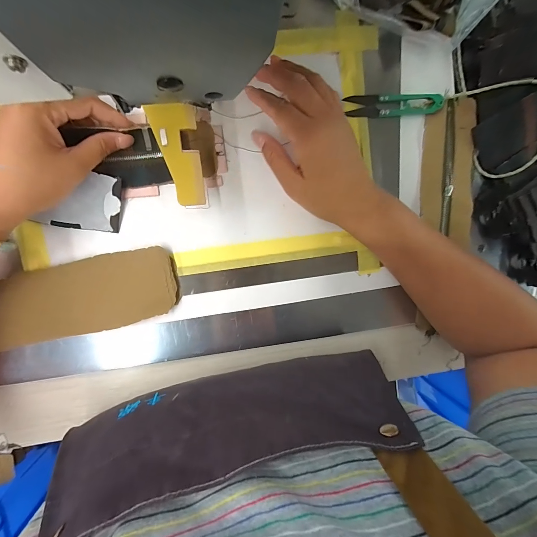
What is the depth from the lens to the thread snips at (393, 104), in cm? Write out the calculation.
Edges: (342, 101), (445, 98)
True span across the view ≈ 10.8 cm
Apparent span = √((445 - 342)² + (101 - 98)²) = 103 px
Focal length ≈ 290 px
Distance from the camera = focal length · true span / apparent span = 290 · 10.8 / 103 = 30.4 cm
